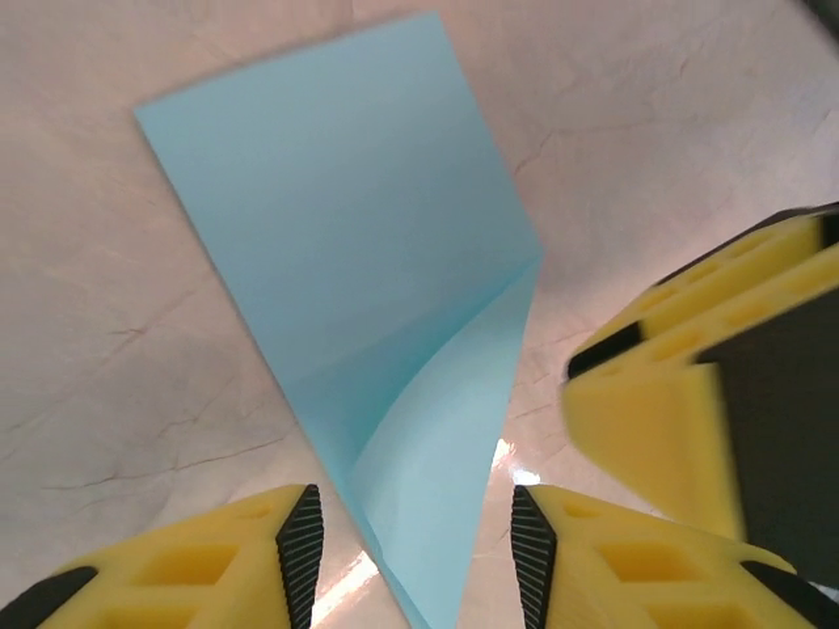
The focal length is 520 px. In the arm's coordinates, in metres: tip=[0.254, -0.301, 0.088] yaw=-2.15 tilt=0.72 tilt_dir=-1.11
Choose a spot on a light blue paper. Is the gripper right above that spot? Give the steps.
Light blue paper: at (336, 171)
Spot straight below the gripper: (317, 463)
Offset right in the image ~ 0.003 m
Offset up in the image ~ 0.095 m
Image right, in the arm's axes = (cos(yaw), sin(yaw)) = (cos(-2.15), sin(-2.15)) = (-0.547, -0.837)
Image up, in the arm's axes = (-sin(yaw), cos(yaw)) = (0.837, -0.547)
Move = offset right * image right + offset up * image up = 0.003 * (-0.547, -0.837) + 0.095 * (0.837, -0.547) = (0.078, -0.054) m
Goal = tip + move = (0.254, -0.301) + (0.078, -0.054) = (0.332, -0.355) m
Distance to move = sqrt(0.078**2 + (-0.054)**2) = 0.095 m
Lined up (within 0.02 m)? 0.095 >= 0.02, so no
